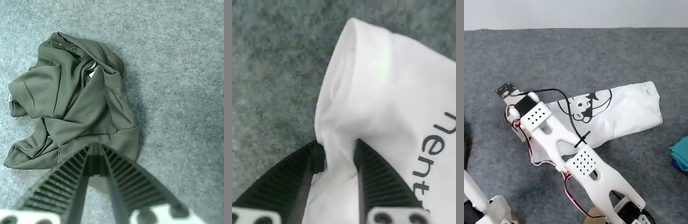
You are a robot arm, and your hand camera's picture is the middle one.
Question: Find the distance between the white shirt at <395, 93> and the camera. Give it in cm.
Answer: 10.1cm.

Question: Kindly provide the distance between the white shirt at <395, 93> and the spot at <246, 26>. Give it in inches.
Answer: 2.8in.

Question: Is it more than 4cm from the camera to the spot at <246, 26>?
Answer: Yes.

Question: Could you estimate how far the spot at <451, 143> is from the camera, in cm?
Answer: 11.0cm.

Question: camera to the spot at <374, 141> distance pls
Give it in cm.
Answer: 11.3cm.

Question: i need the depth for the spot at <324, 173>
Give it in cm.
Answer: 11.7cm.

